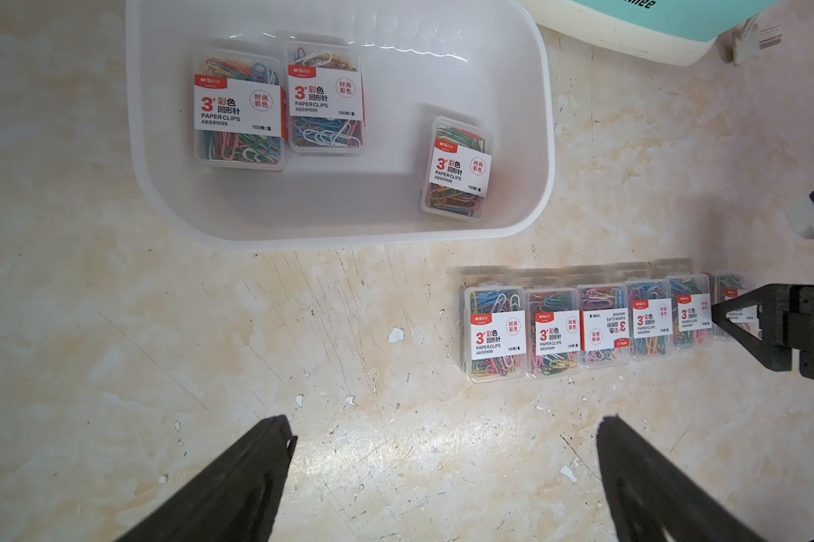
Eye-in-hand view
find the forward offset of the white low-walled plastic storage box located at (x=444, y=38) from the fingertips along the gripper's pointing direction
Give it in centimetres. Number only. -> 24.0
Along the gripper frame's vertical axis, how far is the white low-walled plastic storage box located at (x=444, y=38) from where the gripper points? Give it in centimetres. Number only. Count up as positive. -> 11.2
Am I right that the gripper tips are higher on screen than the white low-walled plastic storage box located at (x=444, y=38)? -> no
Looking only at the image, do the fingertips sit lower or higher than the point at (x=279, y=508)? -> higher
